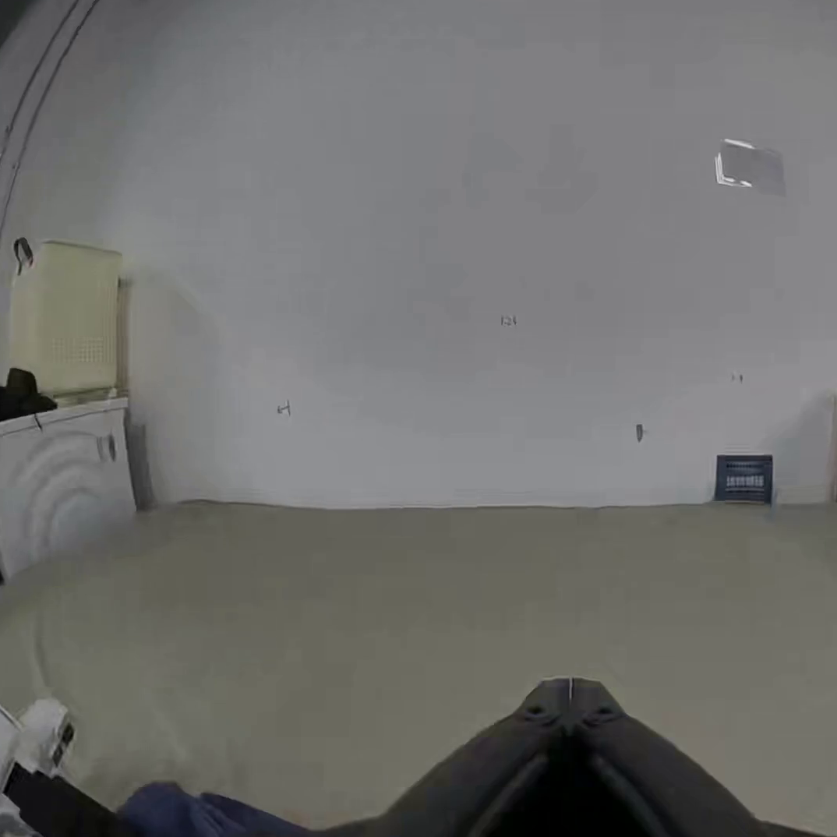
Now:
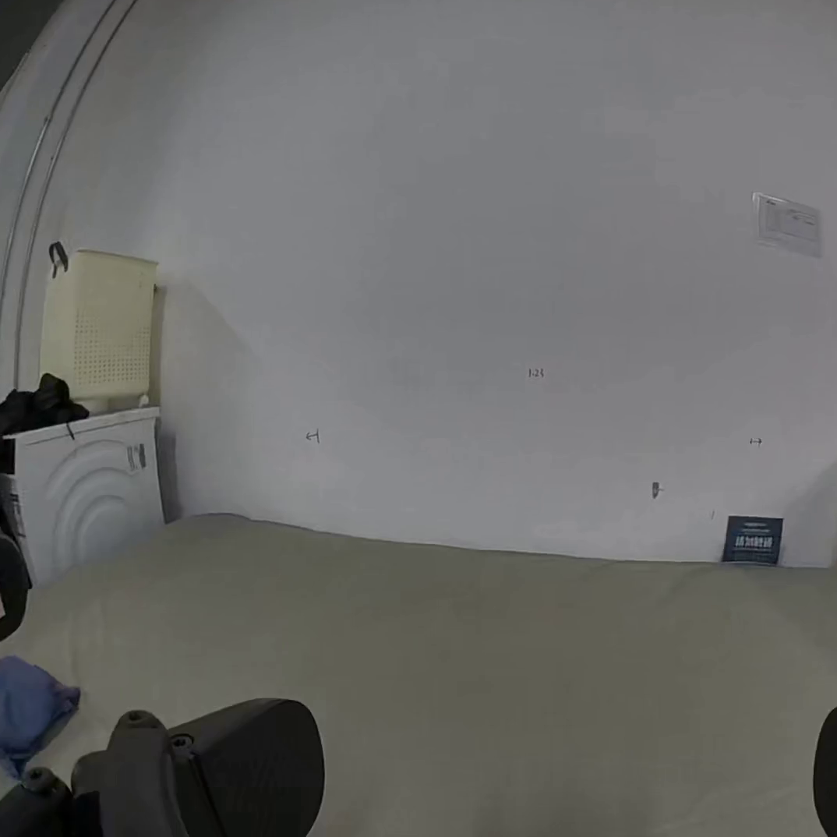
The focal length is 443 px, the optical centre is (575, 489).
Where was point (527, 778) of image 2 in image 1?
hidden
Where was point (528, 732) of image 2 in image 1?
[528, 662]
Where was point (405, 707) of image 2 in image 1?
[388, 648]
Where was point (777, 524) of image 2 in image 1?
[767, 461]
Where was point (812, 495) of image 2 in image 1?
[799, 429]
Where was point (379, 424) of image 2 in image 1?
[351, 388]
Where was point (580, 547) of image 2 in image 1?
[567, 498]
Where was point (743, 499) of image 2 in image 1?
[730, 439]
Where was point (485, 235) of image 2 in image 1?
[450, 192]
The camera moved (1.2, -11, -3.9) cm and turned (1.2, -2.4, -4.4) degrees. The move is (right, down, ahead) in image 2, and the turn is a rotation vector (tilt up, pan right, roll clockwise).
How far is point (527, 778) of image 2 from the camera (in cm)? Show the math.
Match in image 1: hidden, so can't triangulate
Estimated depth ≈ 43.1 cm
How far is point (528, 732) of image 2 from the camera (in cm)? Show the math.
Match in image 1: (528, 662)
Lens distortion: too large to triangulate
Estimated depth ≈ 50.4 cm
